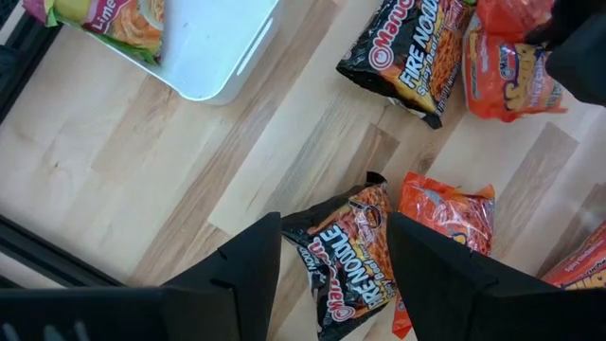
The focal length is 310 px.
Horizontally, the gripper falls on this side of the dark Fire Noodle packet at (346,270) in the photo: left
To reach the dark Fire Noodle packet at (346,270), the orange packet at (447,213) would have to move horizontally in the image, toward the left.
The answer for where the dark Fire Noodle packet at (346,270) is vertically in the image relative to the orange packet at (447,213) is down.
